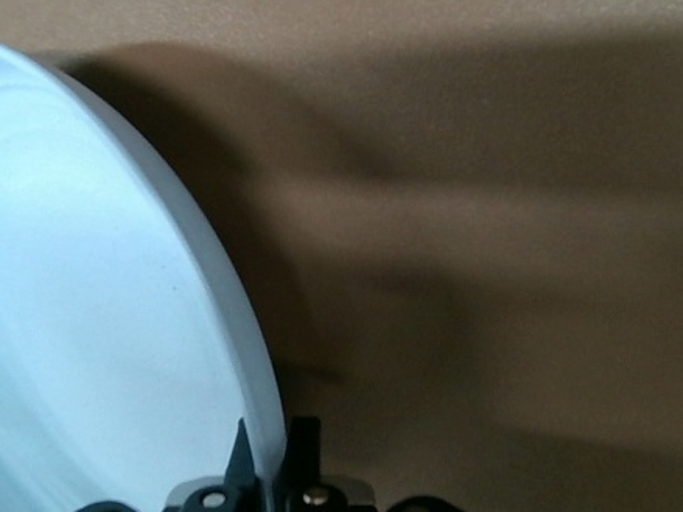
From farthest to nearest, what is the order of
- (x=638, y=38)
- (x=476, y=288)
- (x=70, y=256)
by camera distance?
(x=70, y=256), (x=476, y=288), (x=638, y=38)

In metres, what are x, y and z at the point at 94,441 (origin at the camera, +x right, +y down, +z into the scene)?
(-0.092, 0.069, 0.222)

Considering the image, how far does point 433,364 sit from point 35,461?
0.557 ft

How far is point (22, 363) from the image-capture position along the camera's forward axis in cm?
22.7

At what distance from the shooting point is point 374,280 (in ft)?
0.514

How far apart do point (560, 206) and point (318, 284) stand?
65 millimetres

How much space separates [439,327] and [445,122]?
51mm

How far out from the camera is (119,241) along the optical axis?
7.24 inches

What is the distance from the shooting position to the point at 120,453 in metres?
0.217

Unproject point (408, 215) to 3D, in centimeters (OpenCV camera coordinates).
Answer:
(1.6, -1.0, 14.7)

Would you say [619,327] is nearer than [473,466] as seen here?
Yes

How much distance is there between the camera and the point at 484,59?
0.423ft

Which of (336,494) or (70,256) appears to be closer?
(336,494)

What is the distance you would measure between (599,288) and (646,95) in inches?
1.63

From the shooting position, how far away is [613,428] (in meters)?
0.141

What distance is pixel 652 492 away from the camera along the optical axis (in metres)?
0.141

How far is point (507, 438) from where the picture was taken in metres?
0.153

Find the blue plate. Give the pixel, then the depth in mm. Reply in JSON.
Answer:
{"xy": [35, 291], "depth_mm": 211}
